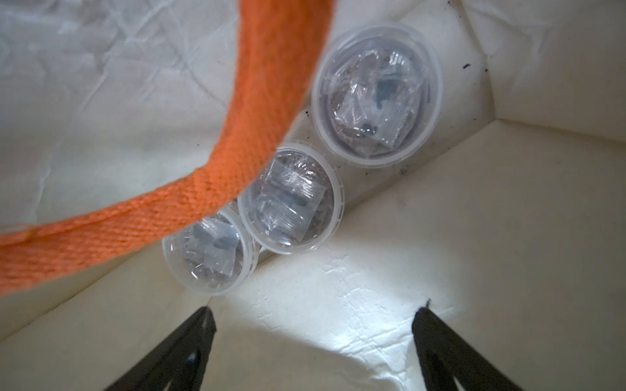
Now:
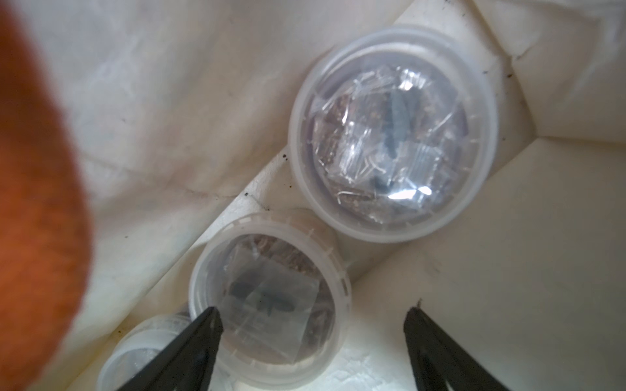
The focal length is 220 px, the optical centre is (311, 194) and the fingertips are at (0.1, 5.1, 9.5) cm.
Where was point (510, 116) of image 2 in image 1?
[482, 102]
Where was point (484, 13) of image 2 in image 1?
[470, 19]
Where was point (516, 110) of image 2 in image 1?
[486, 98]
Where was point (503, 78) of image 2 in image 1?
[481, 71]
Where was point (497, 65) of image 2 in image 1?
[478, 60]
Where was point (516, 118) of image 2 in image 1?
[486, 103]
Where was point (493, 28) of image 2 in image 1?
[475, 31]
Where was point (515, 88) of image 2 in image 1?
[487, 80]
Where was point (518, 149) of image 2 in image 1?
[481, 127]
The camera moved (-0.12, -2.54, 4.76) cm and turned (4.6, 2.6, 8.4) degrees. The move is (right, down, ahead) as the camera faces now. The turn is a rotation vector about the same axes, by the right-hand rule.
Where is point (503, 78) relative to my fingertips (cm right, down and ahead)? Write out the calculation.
In image 1: (481, 71)
Lens distortion: small
Corrected for the turn = (481, 71) rotated by (-4.6, -2.6, -8.4) degrees = (442, 76)
Shift in x = 442 - 503 = -61 px
Pixels from centre = 442 - 311 = 131 px
Depth = (focal length × move right - pixels from centre × move ahead) / shift = (220 × (-0.12) - 131 × 4.76) / (-61) = (-26.4 - 623.56) / (-61) = -649.96 / (-61) = 10.7 cm
Right of the camera ≈ 9.4 cm
Down from the camera ≈ -5.3 cm
Offset = (right, down, depth) - fingertips = (9.4, -5.3, 10.7) - (0.1, 5.1, 9.5) = (9.3, -10.4, 1.2) cm
Between the fingers? no
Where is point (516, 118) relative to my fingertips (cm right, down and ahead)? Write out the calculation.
In image 1: (486, 103)
Lens distortion: small
Corrected for the turn = (486, 103) rotated by (-4.6, -2.6, -8.4) degrees = (452, 104)
Shift in x = 452 - 516 = -64 px
Pixels from centre = 452 - 311 = 141 px
Depth = (focal length × move right - pixels from centre × move ahead) / shift = (220 × (-0.12) - 141 × 4.76) / (-64) = (-26.4 - 671.16) / (-64) = -697.56 / (-64) = 10.9 cm
Right of the camera ≈ 10.2 cm
Down from the camera ≈ -3.6 cm
Offset = (right, down, depth) - fingertips = (10.2, -3.6, 10.9) - (0.1, 5.1, 9.5) = (10.1, -8.7, 1.4) cm
Between the fingers? no
